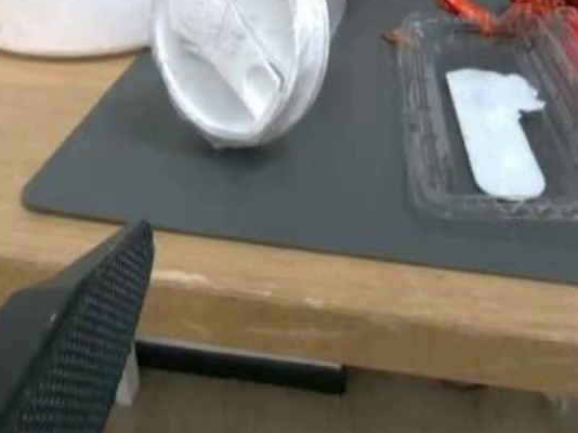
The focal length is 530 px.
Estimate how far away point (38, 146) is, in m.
0.279
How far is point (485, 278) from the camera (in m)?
0.216
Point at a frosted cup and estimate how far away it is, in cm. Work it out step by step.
Location: (242, 21)
Endpoints: (153, 1), (330, 52)
Apparent size = sqrt((330 - 153)^2 + (52 - 1)^2) = 184 px
Physical size ≈ 8.5 cm
Depth = focal length * physical size / apparent size = 530 * 8.5 / 184 = 24.5 cm
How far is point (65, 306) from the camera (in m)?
0.084
